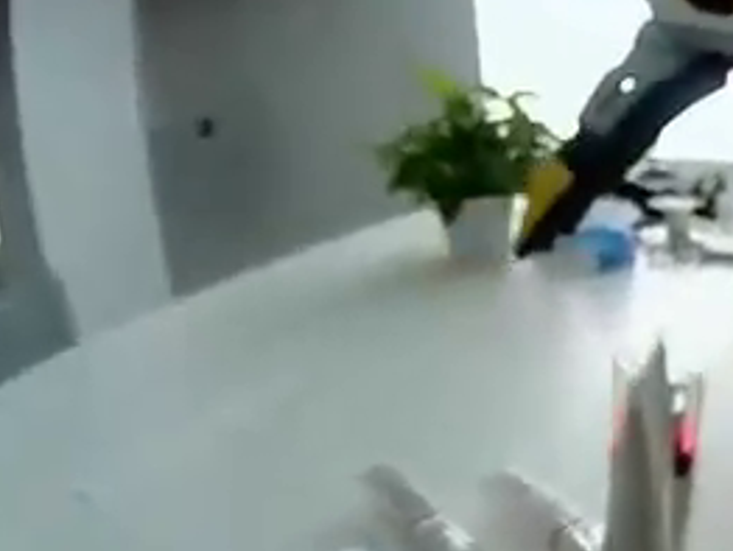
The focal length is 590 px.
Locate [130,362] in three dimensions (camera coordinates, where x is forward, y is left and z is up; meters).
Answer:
(0.888, 0.378, -0.121)

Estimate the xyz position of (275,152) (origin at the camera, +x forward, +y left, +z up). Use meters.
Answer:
(3.122, 0.489, 0.669)

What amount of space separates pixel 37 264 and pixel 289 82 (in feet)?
4.965

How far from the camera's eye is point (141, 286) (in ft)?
9.629

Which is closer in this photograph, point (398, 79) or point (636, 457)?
point (636, 457)

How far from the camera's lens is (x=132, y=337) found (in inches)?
40.58

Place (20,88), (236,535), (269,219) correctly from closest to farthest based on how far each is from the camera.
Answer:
(236,535) → (20,88) → (269,219)

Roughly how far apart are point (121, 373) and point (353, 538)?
0.583 metres

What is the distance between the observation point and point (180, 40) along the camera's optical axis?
3.239 m

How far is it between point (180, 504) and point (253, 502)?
0.229 ft

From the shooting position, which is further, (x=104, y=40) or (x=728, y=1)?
(x=104, y=40)

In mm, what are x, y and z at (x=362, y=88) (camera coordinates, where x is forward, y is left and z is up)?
(2811, 39, 921)

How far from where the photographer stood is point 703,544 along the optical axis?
12.13 inches

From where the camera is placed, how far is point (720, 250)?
1.024 metres

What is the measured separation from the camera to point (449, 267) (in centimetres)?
114.8

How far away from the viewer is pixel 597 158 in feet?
0.808

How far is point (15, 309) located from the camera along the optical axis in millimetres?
1100

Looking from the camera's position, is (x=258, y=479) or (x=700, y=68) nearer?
(x=700, y=68)

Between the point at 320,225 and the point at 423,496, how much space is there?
2745 mm

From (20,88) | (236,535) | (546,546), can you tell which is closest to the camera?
(546,546)

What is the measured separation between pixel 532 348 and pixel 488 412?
6.72 inches

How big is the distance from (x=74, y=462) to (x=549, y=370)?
536 mm

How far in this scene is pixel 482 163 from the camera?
1.074 meters
